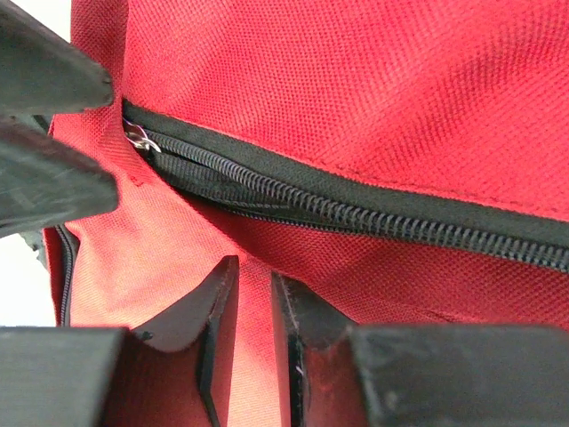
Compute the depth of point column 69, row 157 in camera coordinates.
I'd estimate 3.6 inches.
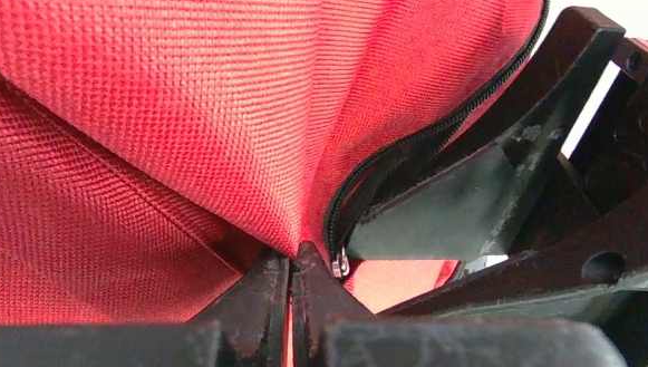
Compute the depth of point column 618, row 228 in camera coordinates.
I'd estimate 4.7 inches.
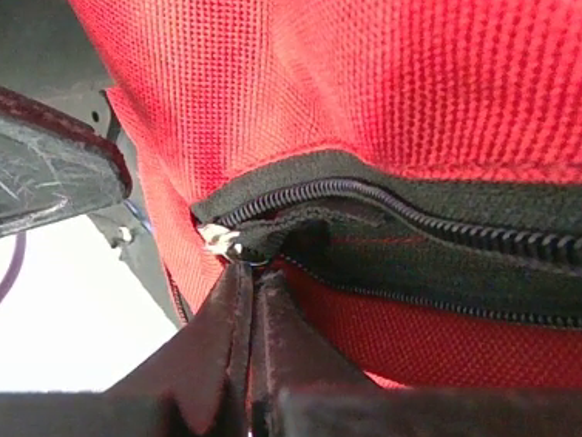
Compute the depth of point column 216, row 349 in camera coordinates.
I'd estimate 3.7 inches.
